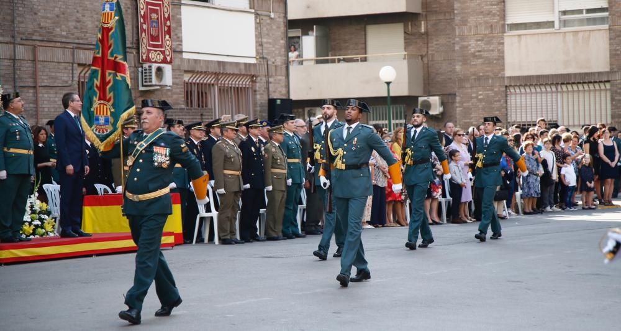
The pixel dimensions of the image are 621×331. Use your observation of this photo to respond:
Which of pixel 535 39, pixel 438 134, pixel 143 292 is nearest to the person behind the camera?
pixel 143 292

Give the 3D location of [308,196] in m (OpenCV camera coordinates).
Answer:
(-0.04, 0.59, 18.41)

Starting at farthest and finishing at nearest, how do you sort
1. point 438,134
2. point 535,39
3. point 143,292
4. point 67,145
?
1. point 535,39
2. point 438,134
3. point 67,145
4. point 143,292

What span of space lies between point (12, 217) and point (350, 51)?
25373mm

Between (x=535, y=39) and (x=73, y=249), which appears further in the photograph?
(x=535, y=39)

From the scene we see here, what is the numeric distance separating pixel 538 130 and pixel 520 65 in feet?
32.2

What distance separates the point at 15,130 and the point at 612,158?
51.9 ft

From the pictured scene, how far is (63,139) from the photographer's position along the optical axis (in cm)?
1378

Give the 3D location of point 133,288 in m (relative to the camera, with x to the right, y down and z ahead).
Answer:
(-1.61, 1.12, 8.90)

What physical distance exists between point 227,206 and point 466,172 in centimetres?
669

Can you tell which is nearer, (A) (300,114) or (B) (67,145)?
(B) (67,145)

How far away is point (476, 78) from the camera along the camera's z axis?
3478 centimetres

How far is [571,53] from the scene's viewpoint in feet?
110

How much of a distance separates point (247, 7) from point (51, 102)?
6.89 meters

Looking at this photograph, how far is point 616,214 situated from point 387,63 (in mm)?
16025

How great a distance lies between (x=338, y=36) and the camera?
38.1 meters

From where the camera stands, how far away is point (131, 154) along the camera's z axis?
946 centimetres

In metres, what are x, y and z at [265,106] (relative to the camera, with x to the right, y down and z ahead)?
(-1.14, -1.49, 24.73)

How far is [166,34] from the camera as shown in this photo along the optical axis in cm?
2166

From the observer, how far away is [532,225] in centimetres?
1923

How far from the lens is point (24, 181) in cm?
1384

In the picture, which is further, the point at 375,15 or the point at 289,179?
the point at 375,15

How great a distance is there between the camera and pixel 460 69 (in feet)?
115
